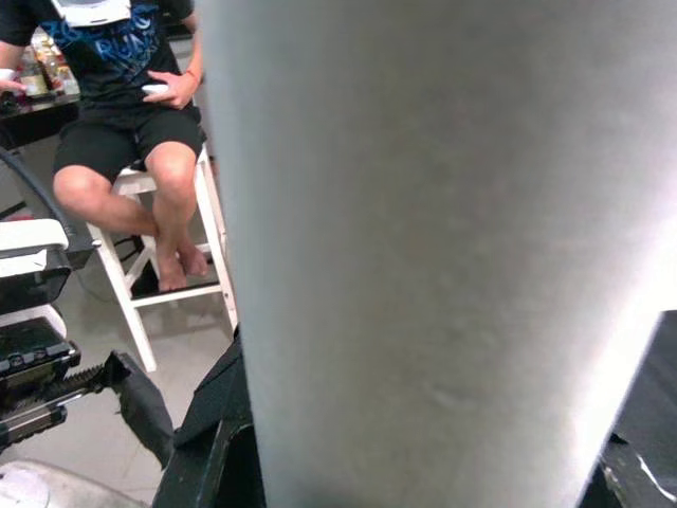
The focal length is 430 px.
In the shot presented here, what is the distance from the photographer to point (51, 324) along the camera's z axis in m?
0.22

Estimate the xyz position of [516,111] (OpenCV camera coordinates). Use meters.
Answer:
(0.016, -0.012, 0.038)

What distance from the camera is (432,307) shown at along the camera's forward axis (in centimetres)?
4.6

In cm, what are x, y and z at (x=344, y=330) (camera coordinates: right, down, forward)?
(0.1, 0.9, 5.0)

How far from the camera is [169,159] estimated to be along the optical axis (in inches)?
44.94

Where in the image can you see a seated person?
[127,116]

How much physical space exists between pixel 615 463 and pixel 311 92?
6.6cm

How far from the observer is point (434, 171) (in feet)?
0.13

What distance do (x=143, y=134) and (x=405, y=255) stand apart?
1348 mm

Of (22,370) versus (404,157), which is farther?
(22,370)

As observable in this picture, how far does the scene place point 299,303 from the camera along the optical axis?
0.05m

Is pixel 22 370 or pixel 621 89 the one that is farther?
pixel 22 370

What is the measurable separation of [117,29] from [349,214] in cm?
141.1

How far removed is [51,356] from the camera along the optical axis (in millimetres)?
203

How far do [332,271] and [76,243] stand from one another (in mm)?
217

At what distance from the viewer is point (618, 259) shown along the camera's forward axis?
0.04 metres

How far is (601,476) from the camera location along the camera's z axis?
61 mm
